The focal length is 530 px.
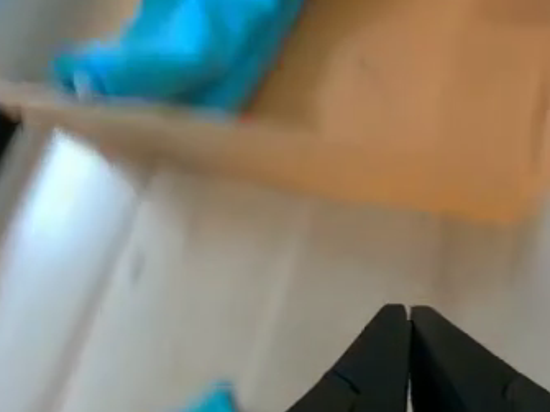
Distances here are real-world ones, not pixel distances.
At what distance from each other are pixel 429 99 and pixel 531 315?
112mm

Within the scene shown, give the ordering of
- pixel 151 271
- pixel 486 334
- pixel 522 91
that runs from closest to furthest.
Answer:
pixel 486 334
pixel 522 91
pixel 151 271

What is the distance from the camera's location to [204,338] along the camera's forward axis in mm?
240

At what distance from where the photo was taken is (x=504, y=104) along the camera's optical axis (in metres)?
0.23

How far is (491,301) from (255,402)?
0.11 metres

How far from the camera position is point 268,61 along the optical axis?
0.927 feet

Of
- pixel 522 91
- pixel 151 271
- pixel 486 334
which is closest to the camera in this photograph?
pixel 486 334

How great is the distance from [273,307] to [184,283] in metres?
0.05

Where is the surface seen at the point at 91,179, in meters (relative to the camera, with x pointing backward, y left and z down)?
(-0.300, 0.095, -0.013)

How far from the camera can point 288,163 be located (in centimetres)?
23.3

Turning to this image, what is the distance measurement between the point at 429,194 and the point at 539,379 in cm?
8.9

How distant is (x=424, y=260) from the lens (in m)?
0.22

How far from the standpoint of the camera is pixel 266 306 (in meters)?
0.24

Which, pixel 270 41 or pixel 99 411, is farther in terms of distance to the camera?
pixel 270 41

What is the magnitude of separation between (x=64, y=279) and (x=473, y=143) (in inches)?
8.18

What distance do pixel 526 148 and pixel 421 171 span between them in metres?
0.05

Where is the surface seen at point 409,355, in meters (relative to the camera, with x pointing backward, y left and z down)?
(-0.079, -0.021, 0.023)

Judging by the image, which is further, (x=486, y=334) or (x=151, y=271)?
(x=151, y=271)

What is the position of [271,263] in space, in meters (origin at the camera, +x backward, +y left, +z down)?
(-0.244, 0.001, 0.026)

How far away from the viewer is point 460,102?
9.51 inches

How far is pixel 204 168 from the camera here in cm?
26.8

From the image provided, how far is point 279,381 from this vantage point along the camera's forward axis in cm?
22.0
